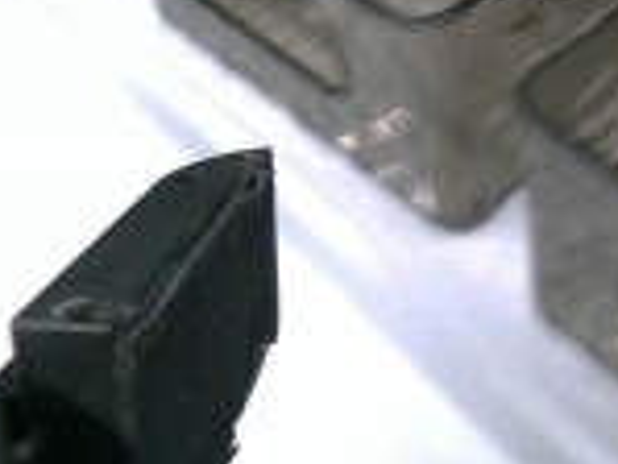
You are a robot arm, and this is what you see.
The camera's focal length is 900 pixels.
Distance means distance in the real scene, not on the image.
Determine the distance from the point at (188, 76) to the point at (520, 246). -> 12.8 centimeters.
farther from camera: the point at (342, 122) than the point at (574, 283)? -> Yes.
Let me know the depth of the point at (520, 246). -> 23.7 centimeters.
Find the distance between the point at (2, 225) and the camera. -> 28.1 centimeters.
